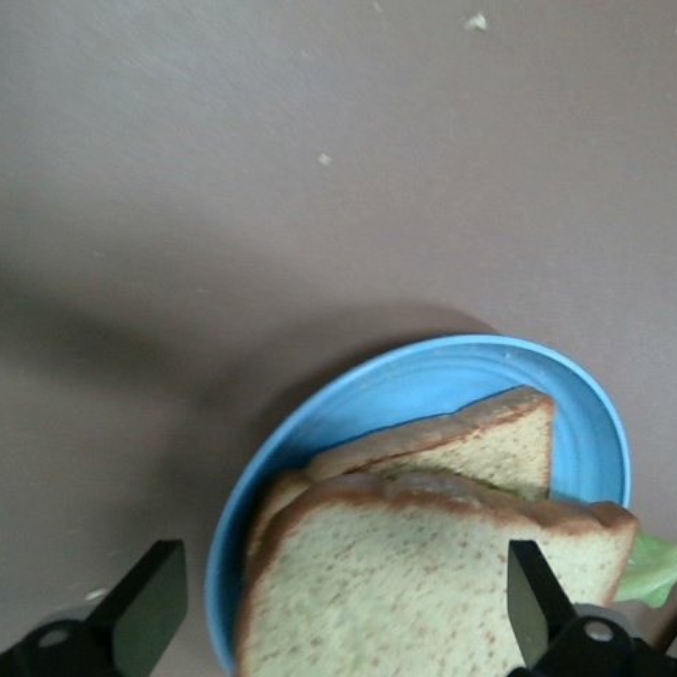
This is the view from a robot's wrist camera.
(1) Tell me whether the lettuce sits left of the fingers.
Solution: No.
(2) Which of the slice located at (375, 578) and the blue plate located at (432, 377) sits nearer to my fingertips?
Solution: The slice.
(3) The lettuce: how far in front of the fingers, along the direction the hand points?
Solution: ~5.9 inches.
(4) From the gripper's perspective, how far above or below its aim is the lettuce?
Solution: 3.1 inches down.
